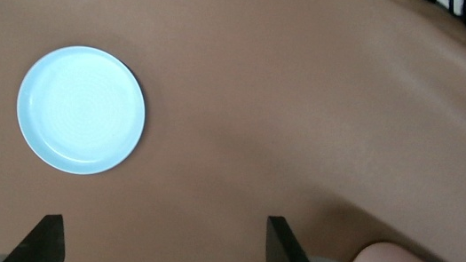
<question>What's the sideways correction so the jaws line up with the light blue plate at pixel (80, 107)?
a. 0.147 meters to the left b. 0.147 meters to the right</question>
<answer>a</answer>
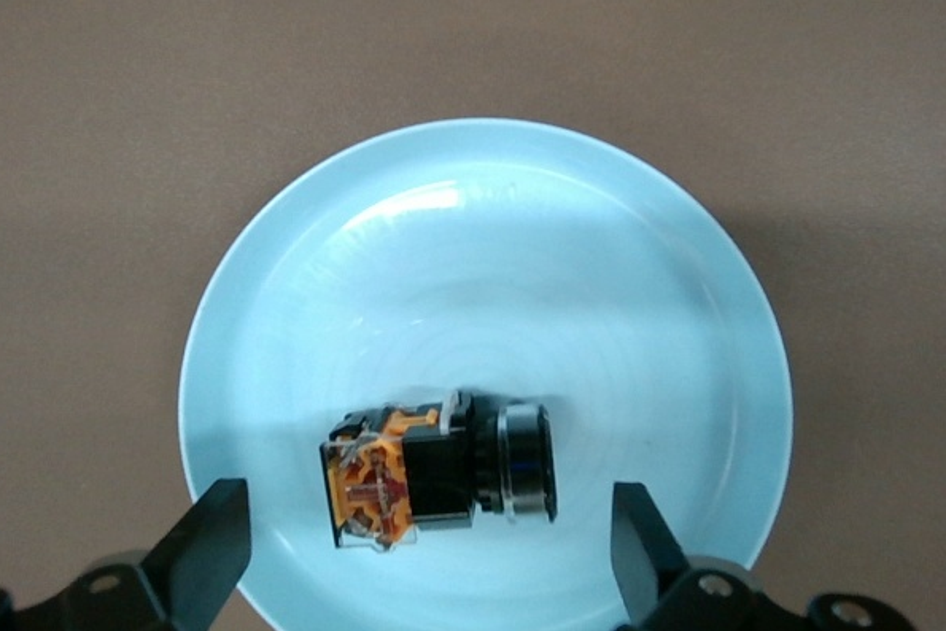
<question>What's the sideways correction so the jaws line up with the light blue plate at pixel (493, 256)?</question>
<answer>0.018 meters to the right</answer>
